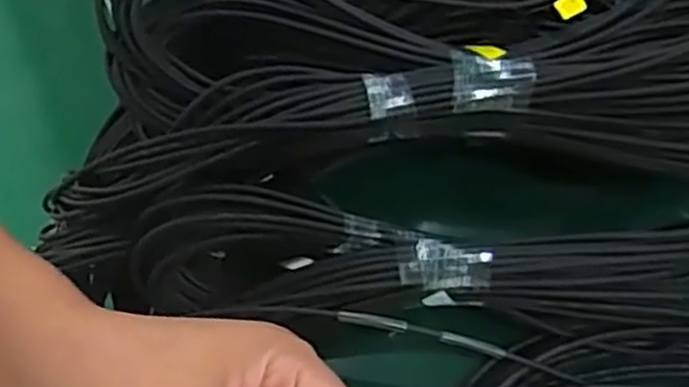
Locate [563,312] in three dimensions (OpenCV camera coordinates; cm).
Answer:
(16.9, 9.4, 60.7)

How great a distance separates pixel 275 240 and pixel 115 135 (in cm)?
21.7

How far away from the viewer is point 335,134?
0.61m

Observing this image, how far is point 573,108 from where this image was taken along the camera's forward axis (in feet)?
2.07

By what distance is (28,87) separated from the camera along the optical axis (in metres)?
1.87

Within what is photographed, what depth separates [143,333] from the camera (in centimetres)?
26.6

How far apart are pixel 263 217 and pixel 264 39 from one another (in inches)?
6.04

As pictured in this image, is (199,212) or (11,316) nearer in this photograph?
(11,316)

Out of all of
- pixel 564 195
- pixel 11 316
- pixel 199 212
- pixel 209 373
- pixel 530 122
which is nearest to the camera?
pixel 209 373

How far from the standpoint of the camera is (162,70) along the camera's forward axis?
0.59 metres

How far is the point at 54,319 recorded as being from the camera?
0.892ft

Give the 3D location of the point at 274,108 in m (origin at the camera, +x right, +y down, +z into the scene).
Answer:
(-0.056, -0.064, 0.593)

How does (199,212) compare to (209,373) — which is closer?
(209,373)

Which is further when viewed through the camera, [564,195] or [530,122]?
[564,195]

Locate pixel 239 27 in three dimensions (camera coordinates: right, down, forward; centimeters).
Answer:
(-8.7, -13.3, 62.6)

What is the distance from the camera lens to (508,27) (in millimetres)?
700

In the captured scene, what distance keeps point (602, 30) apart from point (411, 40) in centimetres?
16.2

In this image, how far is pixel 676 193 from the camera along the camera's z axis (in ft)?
2.30

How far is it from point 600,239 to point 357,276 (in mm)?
183

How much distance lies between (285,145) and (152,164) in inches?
4.16

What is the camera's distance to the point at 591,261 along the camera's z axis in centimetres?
58.4

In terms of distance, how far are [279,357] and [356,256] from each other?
344 mm

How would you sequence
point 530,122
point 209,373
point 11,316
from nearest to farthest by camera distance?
point 209,373 < point 11,316 < point 530,122
